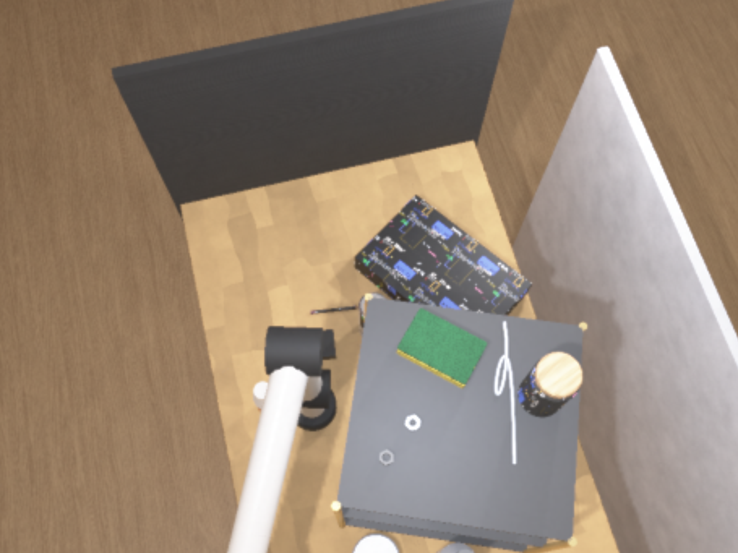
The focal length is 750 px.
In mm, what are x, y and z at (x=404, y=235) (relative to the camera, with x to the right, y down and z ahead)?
(71, -79, 1482)

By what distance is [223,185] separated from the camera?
154.7cm

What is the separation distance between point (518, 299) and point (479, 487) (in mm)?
484

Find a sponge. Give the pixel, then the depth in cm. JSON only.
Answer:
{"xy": [441, 347], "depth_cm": 109.0}

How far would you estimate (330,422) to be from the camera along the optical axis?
137.7 cm

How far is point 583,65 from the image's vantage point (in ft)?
8.732

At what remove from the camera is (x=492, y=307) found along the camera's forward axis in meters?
1.423

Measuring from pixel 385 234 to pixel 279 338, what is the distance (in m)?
0.523

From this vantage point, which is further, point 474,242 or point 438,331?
point 474,242

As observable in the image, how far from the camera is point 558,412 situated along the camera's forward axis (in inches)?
42.58

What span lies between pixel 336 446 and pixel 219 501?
84.1 cm

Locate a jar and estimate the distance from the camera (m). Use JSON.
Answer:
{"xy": [550, 385], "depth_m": 0.974}

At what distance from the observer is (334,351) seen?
4.674ft

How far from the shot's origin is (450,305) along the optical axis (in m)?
1.424

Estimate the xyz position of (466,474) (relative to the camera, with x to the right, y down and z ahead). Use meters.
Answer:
(0.138, 0.281, 1.045)

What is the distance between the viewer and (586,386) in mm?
1937

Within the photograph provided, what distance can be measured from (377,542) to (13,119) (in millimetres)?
2035
